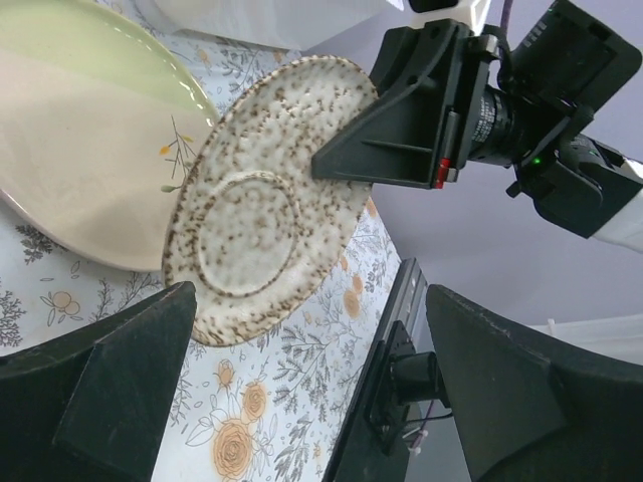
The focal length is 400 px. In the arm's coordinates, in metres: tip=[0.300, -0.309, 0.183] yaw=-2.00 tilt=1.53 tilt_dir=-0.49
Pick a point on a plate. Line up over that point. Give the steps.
Plate: at (259, 231)
Going straight down, the gripper lands at: (85, 368)
Gap right in the picture ~ 0.010 m
Gap up in the picture ~ 0.053 m
Picture right, in the arm's axes = (cos(yaw), sin(yaw)) = (cos(-2.00), sin(-2.00)) = (-0.416, -0.909)
Picture up, in the arm's axes = (-sin(yaw), cos(yaw)) = (0.909, -0.416)
Move = gap right * picture right + gap up * picture up = 0.010 * (-0.416, -0.909) + 0.053 * (0.909, -0.416) = (0.044, -0.031) m
Goal = tip + move = (0.300, -0.309) + (0.044, -0.031) = (0.344, -0.340) m
Length of the move = sqrt(0.044**2 + (-0.031)**2) = 0.054 m
Lined up before the move (within 0.02 m)? 0.054 >= 0.02, so no
